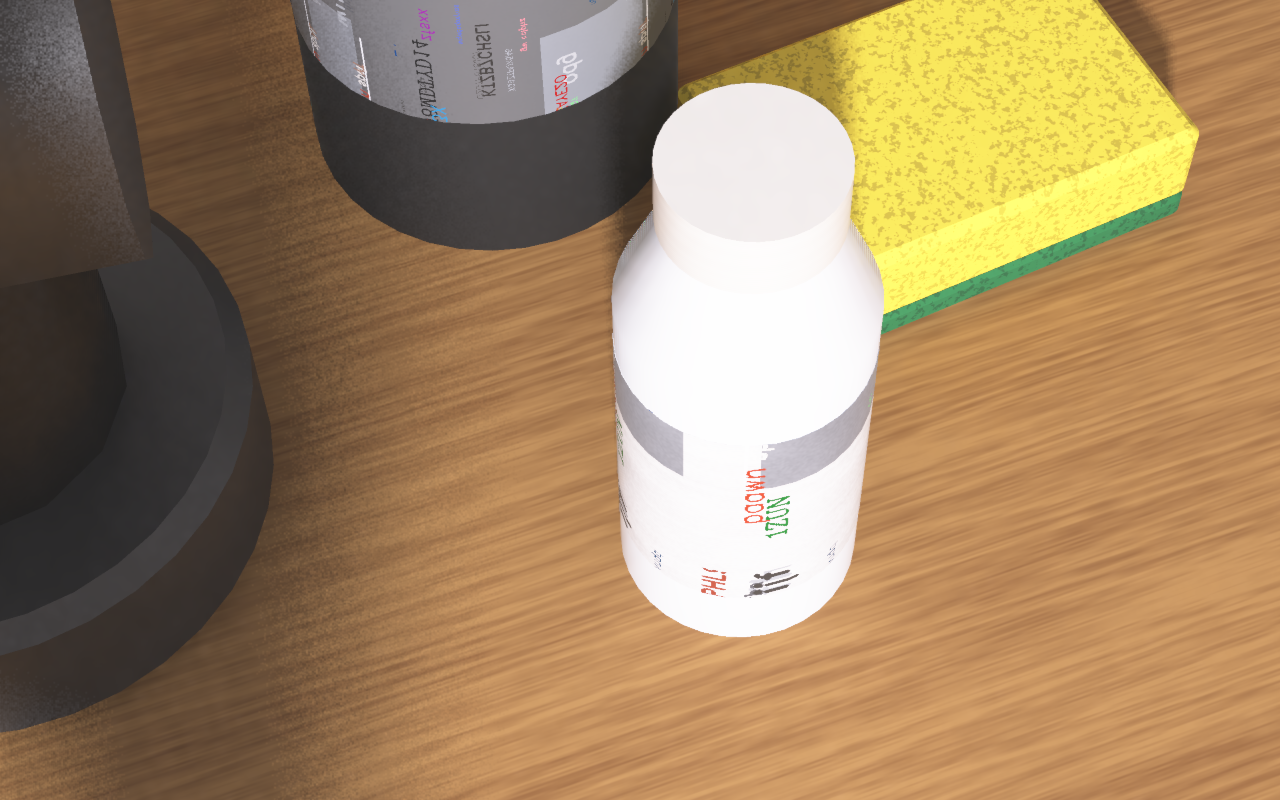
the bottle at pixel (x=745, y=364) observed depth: 37.2 centimeters
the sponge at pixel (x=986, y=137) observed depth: 47.0 centimeters
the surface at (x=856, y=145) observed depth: 46.9 centimeters
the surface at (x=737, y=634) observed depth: 44.0 centimeters
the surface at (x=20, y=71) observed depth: 32.2 centimeters
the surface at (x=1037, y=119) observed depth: 47.2 centimeters
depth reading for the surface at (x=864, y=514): 45.4 centimeters
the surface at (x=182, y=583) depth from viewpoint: 42.3 centimeters
